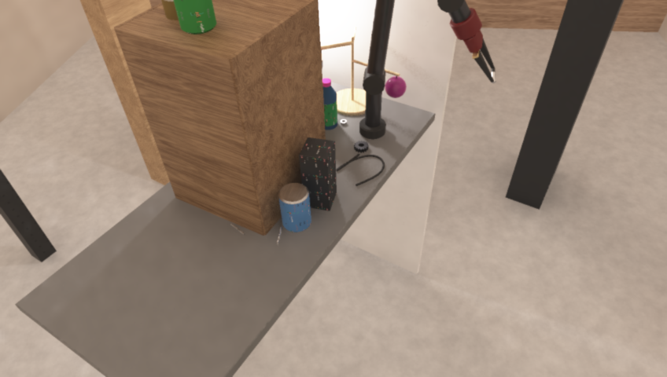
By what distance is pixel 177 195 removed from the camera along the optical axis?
1282 mm

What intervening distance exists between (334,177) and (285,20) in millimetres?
430

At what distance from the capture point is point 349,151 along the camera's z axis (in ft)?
4.672

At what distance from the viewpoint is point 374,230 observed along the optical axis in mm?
2195

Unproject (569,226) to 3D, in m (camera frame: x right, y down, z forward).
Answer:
(1.208, 0.196, 2.414)

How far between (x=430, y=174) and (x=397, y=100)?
1.065 feet

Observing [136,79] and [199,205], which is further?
[199,205]

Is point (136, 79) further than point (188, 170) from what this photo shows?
No

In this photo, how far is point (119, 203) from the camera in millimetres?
2630

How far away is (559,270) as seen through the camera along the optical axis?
2.219 meters

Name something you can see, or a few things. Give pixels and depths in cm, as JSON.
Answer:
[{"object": "box", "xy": [318, 172], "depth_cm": 115.7}, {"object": "can", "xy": [295, 206], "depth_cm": 112.6}, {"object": "ball", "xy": [395, 86], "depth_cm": 142.4}]

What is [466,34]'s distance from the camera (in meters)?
1.186

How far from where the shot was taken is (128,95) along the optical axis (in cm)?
231.3

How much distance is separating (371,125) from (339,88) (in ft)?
1.002

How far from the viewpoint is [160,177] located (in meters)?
2.687

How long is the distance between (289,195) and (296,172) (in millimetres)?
112

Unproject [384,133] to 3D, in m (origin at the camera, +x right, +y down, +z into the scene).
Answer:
(0.158, -0.173, 1.466)

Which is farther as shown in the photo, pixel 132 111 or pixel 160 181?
pixel 160 181
